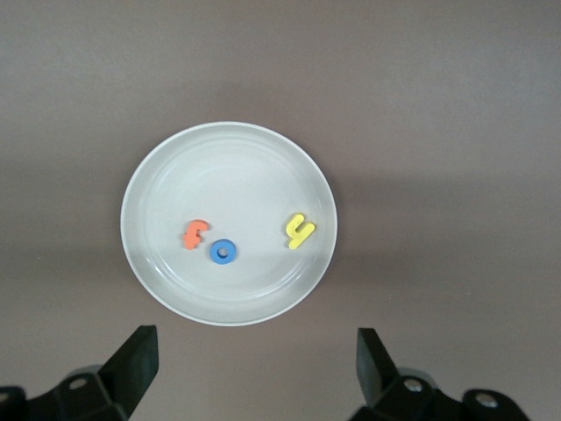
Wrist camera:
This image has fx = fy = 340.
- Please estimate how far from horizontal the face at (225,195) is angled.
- 1°
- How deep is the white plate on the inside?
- 2.1 cm
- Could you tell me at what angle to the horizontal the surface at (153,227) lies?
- 23°
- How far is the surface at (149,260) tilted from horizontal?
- 42°
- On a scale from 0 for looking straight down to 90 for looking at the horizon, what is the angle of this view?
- 15°
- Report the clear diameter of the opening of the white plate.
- 19.0 cm
